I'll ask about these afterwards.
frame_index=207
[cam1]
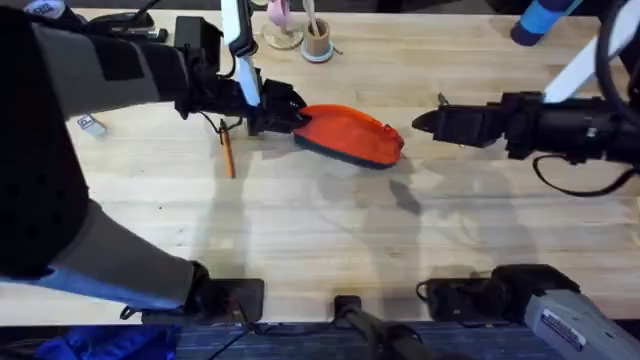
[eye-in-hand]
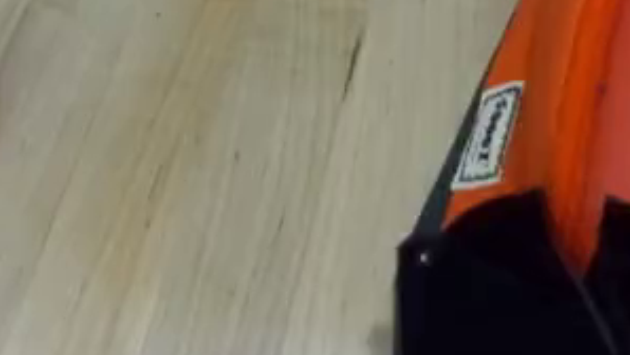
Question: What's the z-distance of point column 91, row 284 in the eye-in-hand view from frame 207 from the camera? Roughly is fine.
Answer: about 11 in

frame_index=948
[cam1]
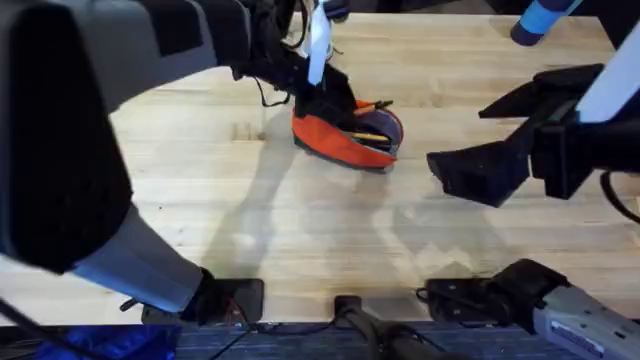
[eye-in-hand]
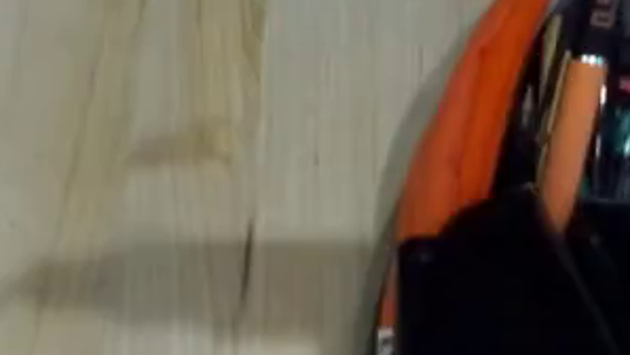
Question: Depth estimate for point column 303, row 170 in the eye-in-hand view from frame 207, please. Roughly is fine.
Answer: about 11 in

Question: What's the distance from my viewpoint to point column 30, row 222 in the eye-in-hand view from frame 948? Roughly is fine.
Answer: about 11 in

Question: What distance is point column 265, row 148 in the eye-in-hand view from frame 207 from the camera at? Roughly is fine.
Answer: about 11 in

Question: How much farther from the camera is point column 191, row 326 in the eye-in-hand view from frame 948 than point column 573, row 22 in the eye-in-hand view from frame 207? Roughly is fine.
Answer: 3 in

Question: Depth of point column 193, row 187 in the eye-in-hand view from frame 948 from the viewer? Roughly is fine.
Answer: about 11 in

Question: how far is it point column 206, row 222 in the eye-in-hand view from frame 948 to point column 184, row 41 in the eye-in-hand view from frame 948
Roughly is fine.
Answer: about 3 in

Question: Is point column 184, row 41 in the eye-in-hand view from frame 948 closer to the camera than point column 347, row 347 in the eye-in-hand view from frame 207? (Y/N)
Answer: N

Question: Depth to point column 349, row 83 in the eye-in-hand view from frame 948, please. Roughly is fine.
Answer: about 12 in

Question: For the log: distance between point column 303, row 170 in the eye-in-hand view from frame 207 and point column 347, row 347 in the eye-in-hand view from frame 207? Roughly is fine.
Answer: about 3 in

